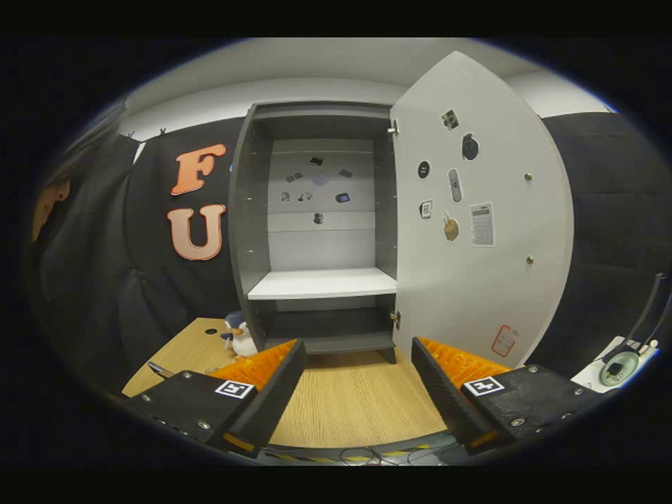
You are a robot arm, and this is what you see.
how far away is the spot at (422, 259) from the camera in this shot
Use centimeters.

38.0 cm.

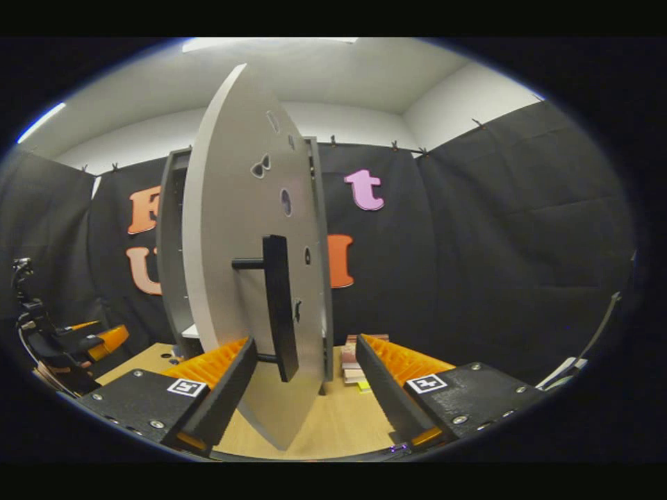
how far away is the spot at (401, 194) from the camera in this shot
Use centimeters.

111.4 cm.

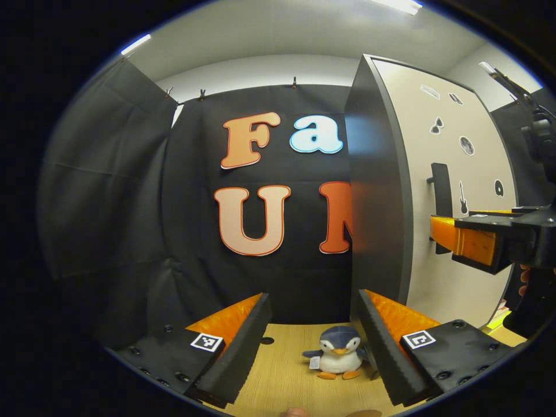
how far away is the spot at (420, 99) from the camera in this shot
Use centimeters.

21.8 cm.

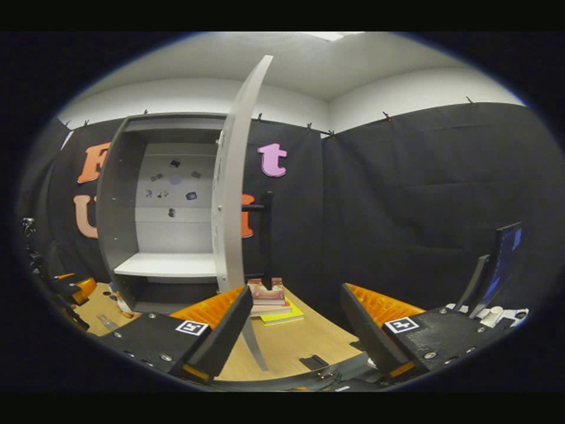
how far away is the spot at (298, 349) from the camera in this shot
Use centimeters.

39.4 cm.

